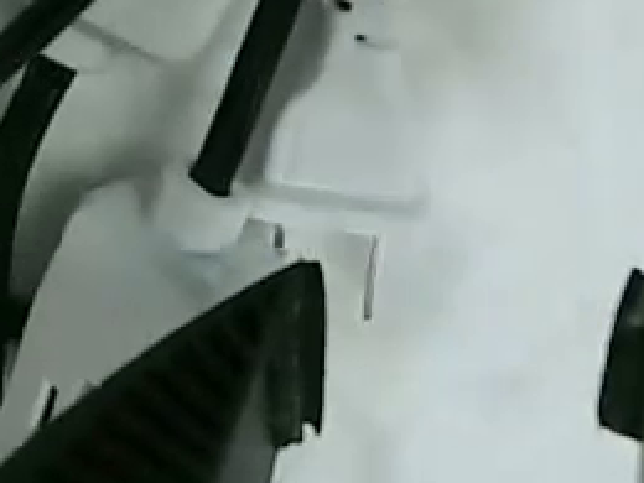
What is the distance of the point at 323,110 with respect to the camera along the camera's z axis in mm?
137

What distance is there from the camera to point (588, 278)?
157mm

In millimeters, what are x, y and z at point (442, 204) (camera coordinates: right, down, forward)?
(16, -5, 153)

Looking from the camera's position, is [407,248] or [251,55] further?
[407,248]

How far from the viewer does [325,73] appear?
0.134m

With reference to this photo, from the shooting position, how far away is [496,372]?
0.167 m

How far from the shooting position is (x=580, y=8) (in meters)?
0.137

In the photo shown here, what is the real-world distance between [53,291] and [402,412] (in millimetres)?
56

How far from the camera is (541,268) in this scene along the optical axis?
0.157m

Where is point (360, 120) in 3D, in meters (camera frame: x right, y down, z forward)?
(0.005, -0.015, 0.138)

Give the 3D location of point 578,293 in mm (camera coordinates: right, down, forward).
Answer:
(36, 7, 159)

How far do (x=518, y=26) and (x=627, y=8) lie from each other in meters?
0.014

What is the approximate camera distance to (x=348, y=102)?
0.137m

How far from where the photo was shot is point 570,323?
0.161 metres

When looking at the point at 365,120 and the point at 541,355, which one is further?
the point at 541,355

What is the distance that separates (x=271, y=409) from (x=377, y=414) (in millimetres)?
51

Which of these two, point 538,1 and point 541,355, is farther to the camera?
point 541,355

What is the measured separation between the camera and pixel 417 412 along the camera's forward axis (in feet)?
0.563

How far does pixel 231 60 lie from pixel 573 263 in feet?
0.180

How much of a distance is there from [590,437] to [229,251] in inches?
2.57

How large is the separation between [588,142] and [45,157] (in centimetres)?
7.3
